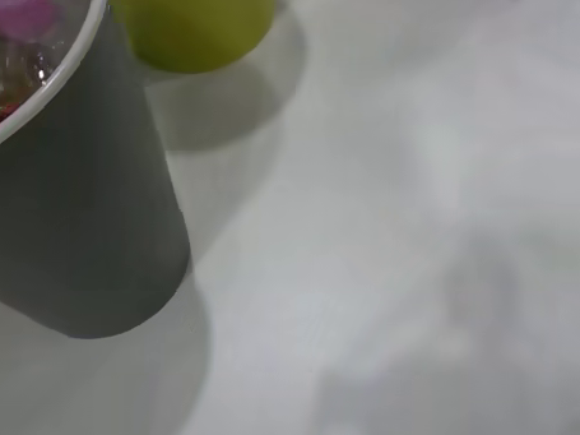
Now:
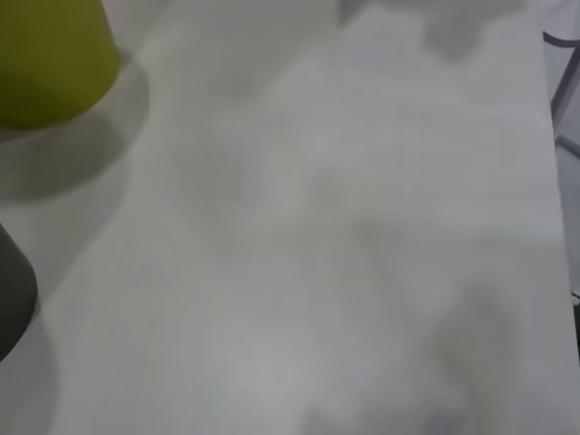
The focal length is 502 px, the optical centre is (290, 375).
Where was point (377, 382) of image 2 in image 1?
[520, 389]
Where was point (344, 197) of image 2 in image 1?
[502, 195]
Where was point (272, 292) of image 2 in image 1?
[423, 285]
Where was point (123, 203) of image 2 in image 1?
[276, 168]
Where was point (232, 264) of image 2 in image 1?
[385, 250]
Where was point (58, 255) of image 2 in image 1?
[209, 214]
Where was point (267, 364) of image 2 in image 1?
[414, 356]
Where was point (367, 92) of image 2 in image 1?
[535, 81]
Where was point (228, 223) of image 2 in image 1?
[383, 206]
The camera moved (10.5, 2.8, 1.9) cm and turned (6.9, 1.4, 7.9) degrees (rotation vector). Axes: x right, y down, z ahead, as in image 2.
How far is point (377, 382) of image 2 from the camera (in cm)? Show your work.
In image 1: (520, 389)
Lens distortion: small
Without the rotation = (520, 389) rotated by (-6.9, -1.4, -7.9) degrees = (511, 418)
Shift in x = 511 - 377 = 134 px
Pixels from centre = 511 - 290 = 221 px
Depth = (focal length * move right - pixels from centre * move ahead) / shift = (502 * 10.5 - 221 * 1.9) / 134 = (5271 - 419.9) / 134 = 4851.1 / 134 = 36.2 cm
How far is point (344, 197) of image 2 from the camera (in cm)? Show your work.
In image 1: (502, 195)
Lens distortion: small
Without the rotation = (502, 195) rotated by (-6.9, -1.4, -7.9) degrees = (459, 237)
Shift in x = 459 - 344 = 115 px
Pixels from centre = 459 - 290 = 169 px
Depth = (focal length * move right - pixels from centre * move ahead) / shift = (502 * 10.5 - 169 * 1.9) / 115 = (5271 - 321.1) / 115 = 4949.9 / 115 = 43.0 cm
